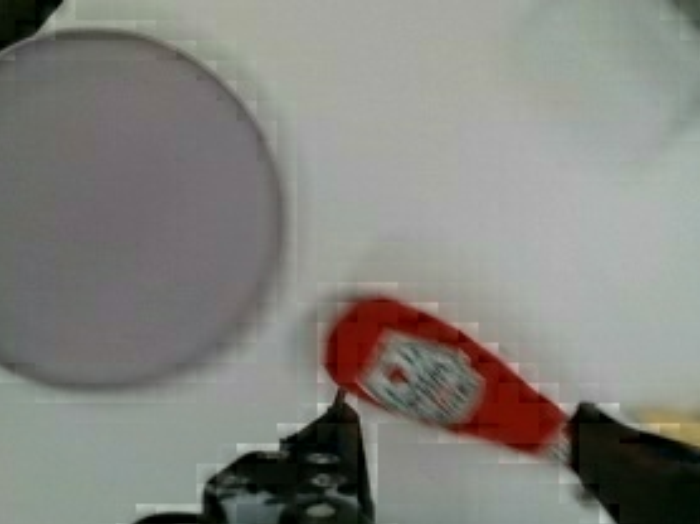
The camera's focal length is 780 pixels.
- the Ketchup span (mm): 164
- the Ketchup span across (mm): 64
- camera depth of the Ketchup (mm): 514
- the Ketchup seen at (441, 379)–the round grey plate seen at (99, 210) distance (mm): 249
